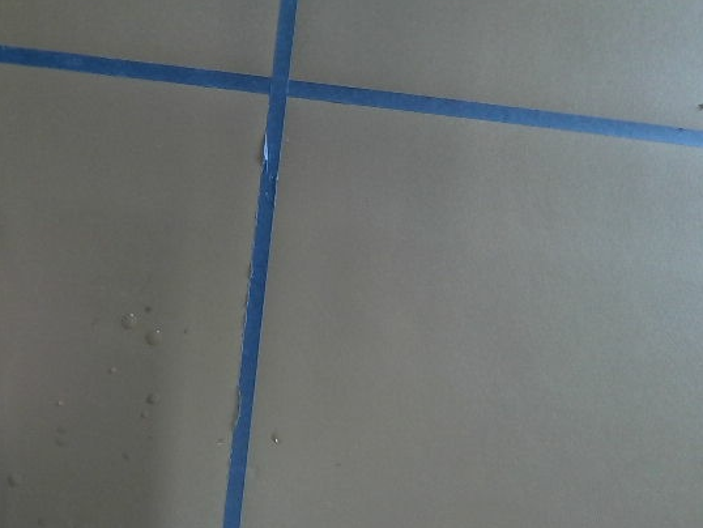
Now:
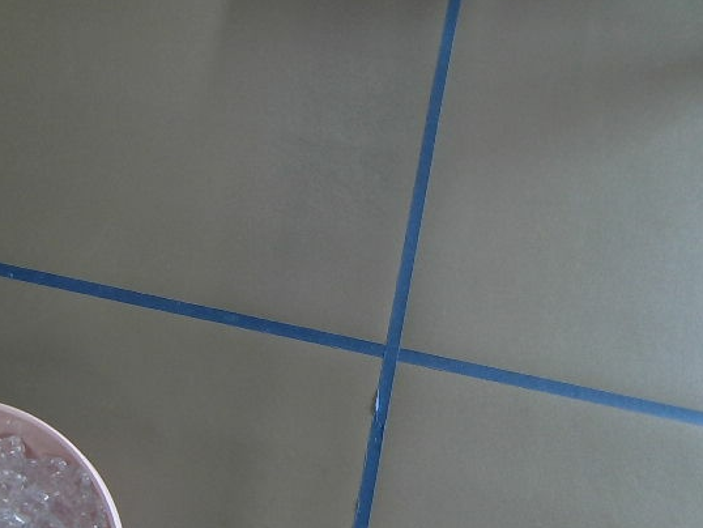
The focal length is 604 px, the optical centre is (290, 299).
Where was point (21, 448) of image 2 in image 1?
out of view
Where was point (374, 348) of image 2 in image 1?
[257, 83]
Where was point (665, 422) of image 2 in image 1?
[611, 141]
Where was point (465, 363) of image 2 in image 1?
[371, 92]
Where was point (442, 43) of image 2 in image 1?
out of view
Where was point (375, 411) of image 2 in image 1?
[264, 160]
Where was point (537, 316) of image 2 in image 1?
[459, 25]
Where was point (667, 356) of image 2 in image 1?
[616, 60]
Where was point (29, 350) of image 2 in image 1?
out of view
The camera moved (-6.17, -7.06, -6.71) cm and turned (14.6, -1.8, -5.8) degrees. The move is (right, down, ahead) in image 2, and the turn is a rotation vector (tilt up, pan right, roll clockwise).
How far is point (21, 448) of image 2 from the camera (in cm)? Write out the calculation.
Match in image 1: out of view, so can't triangulate
Depth by eye: about 38.6 cm
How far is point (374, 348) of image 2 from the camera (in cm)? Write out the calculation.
Match in image 1: (257, 83)
Lens distortion: small
Corrected for the turn = (257, 83) rotated by (-14.6, 1.8, 5.8) degrees = (291, 244)
Shift in y = 244 - 348 = -104 px
Pixels from centre = 244 - 299 = -55 px
Depth = (focal length * move down - pixels from centre * move ahead) / shift = (604 * (-7.06) - (-55) * (-6.71)) / (-104) = (-4264.24 - 369.05) / (-104) = -4633.29 / (-104) = 44.6 cm
